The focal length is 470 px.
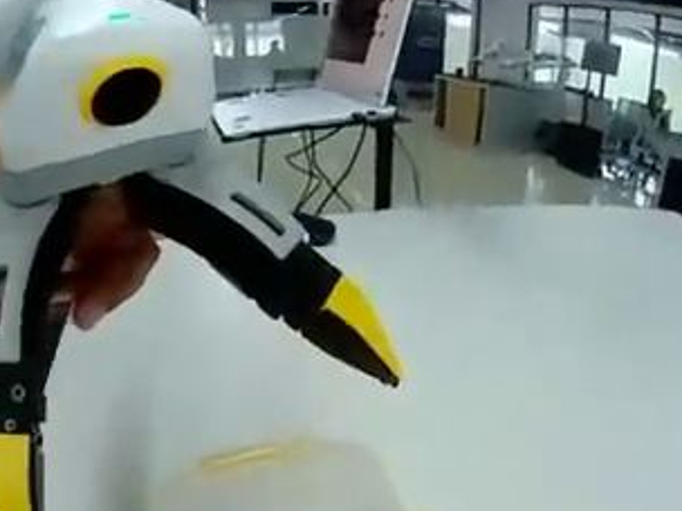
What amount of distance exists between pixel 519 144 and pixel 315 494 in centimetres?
528.9

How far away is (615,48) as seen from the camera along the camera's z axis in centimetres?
382.1

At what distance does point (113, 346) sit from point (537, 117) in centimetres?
531.9

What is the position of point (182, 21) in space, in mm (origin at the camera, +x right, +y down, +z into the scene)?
(-47, -76, 131)

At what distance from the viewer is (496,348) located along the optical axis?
41.3cm

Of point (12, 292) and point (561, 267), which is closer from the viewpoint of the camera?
point (12, 292)

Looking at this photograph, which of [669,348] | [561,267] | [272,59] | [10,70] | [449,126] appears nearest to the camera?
[10,70]

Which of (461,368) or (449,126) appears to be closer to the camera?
(461,368)

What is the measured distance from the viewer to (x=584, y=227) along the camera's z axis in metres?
0.73

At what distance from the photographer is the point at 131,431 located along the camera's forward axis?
0.31 meters

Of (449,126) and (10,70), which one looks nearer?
(10,70)

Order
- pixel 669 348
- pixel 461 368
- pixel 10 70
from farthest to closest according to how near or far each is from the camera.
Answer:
1. pixel 669 348
2. pixel 461 368
3. pixel 10 70

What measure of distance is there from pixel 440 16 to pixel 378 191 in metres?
5.54

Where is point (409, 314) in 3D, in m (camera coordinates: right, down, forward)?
(0.068, 0.058, 0.461)

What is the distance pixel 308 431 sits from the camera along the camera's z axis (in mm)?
316

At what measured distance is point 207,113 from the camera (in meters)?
0.17

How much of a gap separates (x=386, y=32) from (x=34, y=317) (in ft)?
2.35

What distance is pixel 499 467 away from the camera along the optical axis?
288 millimetres

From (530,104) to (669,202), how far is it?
73.05 inches

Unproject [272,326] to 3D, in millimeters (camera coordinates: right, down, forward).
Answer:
(-65, 66, 440)

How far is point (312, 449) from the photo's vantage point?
0.30 m

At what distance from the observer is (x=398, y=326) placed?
0.44 m

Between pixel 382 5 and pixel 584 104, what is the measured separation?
5.02m
